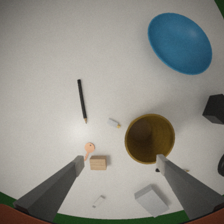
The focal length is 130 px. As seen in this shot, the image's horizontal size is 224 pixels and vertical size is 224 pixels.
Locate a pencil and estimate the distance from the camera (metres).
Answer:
(82, 100), 0.280 metres

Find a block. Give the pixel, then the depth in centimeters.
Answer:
[98, 163], 26.4 centimeters

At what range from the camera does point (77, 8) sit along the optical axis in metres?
0.287

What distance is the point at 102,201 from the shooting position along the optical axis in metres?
0.279

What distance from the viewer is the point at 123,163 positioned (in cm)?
28.5

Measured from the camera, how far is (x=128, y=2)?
27.7cm

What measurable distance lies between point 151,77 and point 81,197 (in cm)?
37.0

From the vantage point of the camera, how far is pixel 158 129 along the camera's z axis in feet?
0.750

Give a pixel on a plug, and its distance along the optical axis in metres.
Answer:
[113,123], 0.278 metres

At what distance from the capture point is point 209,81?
266 mm

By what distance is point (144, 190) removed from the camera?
0.270 m

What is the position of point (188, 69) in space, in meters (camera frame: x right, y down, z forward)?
(0.183, -0.102, 0.250)

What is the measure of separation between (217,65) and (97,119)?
0.382m

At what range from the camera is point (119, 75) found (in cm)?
28.2

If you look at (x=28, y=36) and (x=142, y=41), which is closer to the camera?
(x=142, y=41)

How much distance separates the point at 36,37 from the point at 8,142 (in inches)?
13.49

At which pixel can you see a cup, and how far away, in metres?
(149, 138), 0.264 metres

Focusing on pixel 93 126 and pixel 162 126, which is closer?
pixel 162 126

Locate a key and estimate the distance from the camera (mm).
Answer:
[88, 149], 285 mm

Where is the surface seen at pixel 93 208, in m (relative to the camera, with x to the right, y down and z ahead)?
(-0.060, 0.281, 0.292)

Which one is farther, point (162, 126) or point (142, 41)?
point (142, 41)

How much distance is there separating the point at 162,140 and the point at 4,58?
21.33 inches
